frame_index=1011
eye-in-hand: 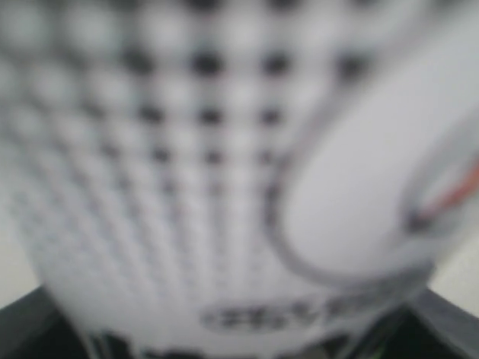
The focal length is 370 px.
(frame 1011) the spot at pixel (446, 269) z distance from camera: 7 in
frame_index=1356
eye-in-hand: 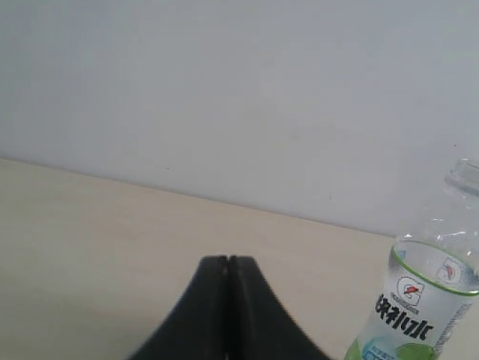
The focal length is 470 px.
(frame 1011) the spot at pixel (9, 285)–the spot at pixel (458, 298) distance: 7 in
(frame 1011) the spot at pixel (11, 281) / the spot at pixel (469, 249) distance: 8 in
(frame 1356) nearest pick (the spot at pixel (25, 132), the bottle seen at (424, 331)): the bottle seen at (424, 331)
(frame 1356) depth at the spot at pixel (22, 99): 26 in
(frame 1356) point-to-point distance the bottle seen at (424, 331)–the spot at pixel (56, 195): 19 in
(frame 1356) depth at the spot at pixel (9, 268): 18 in
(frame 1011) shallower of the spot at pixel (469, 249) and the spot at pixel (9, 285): the spot at pixel (9, 285)
